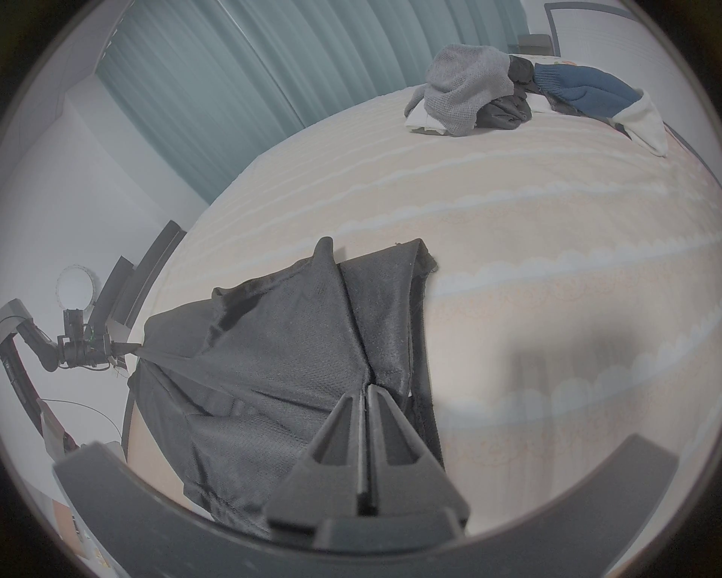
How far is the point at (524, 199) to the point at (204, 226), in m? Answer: Approx. 0.856 m.
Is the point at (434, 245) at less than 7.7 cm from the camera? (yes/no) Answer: No.
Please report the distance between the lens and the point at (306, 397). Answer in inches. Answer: Approx. 4.0 in.
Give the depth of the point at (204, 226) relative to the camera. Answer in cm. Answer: Approx. 57.7 cm.
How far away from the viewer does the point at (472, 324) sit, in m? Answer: Approx. 0.099 m.
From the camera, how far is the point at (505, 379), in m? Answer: Approx. 0.077 m.
